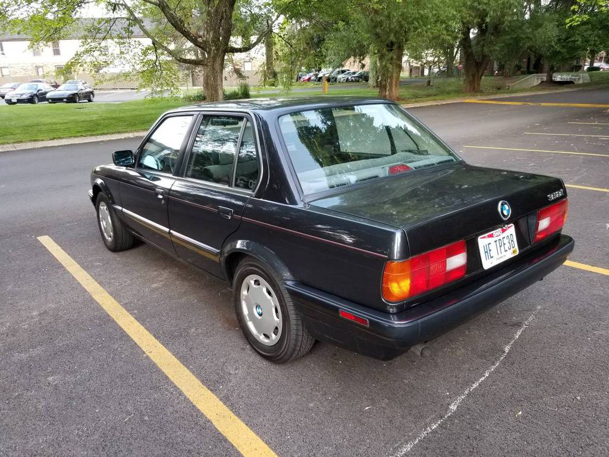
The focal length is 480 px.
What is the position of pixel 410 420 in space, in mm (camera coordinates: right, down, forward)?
(554, 1001, 2531)

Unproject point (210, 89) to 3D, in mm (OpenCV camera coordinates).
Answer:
(-3454, -5089, 17766)

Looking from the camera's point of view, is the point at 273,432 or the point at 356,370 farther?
the point at 356,370

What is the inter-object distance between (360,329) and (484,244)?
0.86 metres

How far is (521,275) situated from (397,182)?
91cm

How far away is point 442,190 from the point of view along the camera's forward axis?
286cm

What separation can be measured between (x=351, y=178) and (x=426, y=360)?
1240mm

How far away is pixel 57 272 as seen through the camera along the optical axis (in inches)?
185

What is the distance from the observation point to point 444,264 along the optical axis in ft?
8.14

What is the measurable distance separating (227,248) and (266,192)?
1.67 feet

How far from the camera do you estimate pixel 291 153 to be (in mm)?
2934

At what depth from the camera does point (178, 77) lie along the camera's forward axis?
18719 millimetres

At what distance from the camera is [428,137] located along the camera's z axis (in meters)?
3.72

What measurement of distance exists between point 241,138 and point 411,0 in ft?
67.3

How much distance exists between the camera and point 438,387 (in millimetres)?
2783

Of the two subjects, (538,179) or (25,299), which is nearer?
(538,179)

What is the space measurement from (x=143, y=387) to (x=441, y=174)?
232 centimetres

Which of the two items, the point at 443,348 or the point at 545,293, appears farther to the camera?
the point at 545,293

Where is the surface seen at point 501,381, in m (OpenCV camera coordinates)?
(1.14, 0.89, 2.80)

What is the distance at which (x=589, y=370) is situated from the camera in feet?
9.41

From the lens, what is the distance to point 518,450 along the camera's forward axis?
229 centimetres

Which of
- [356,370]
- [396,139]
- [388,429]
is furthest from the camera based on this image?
[396,139]

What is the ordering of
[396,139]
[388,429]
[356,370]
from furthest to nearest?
[396,139] > [356,370] > [388,429]
